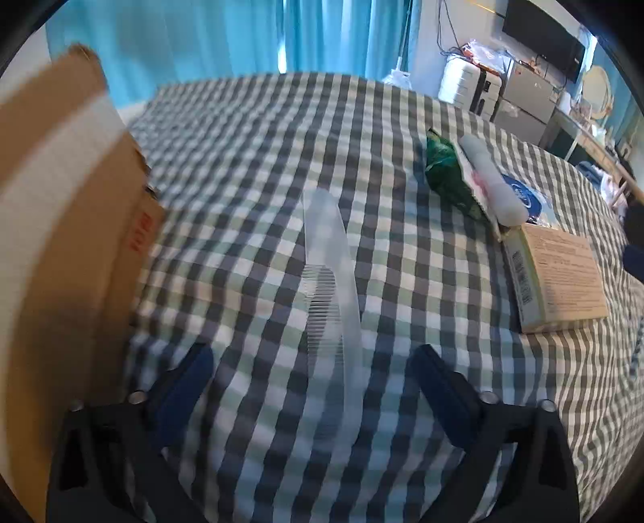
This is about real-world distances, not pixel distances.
Q: Checking: how far is the spot at (x=440, y=266) from the spot at (x=463, y=402)?
A: ~95 millimeters
Q: What's the as-the-crow-flies distance from the spot at (x=245, y=437) to the spot at (x=478, y=360)?
A: Somewhere around 127 millimeters.
Q: Compute the depth of the spot at (x=245, y=437) in camera coordinates.
A: The camera is 91 millimeters from the spot at (x=245, y=437).
Q: The spot at (x=122, y=375) — depth?
A: 105 millimeters or so.
Q: What's the z-distance of the spot at (x=478, y=360) from the camera?
A: Looks like 109 millimeters.
Q: I want to know how far the spot at (x=463, y=402) is from the camera.
A: Around 62 millimeters.
Q: Where along the depth axis is the spot at (x=440, y=266), counting from the camera?
A: The depth is 139 millimeters.
